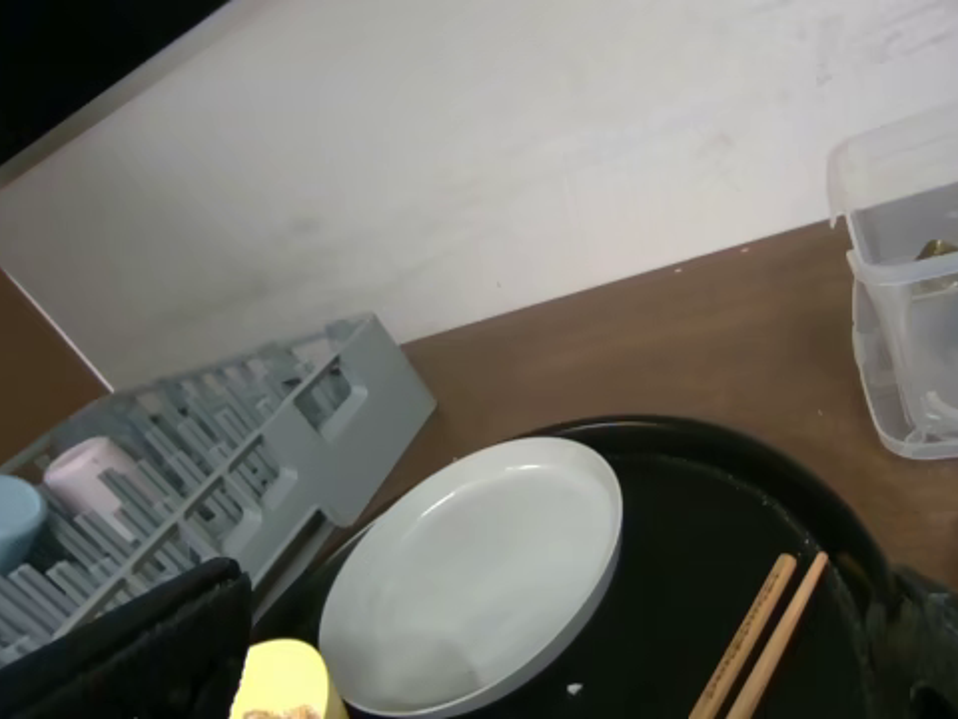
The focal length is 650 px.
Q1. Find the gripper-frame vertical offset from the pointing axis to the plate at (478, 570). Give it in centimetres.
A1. 20 cm down

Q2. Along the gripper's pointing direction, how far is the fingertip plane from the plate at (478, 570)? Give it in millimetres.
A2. Approximately 220 mm

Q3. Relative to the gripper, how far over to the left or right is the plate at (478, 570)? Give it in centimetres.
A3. 5 cm to the left

